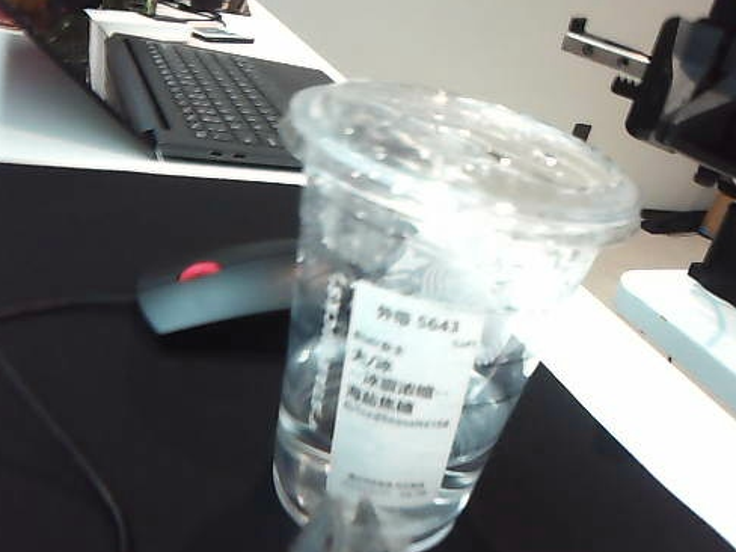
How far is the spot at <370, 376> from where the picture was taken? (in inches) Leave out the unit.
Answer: 6.8
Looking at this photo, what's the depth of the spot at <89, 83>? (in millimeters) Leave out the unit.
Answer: 421
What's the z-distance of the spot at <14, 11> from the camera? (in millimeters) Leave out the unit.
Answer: 386
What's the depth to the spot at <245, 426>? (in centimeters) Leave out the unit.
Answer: 24.4
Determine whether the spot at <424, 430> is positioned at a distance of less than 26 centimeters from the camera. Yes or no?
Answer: yes
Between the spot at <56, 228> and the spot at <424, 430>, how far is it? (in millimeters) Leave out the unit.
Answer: 236
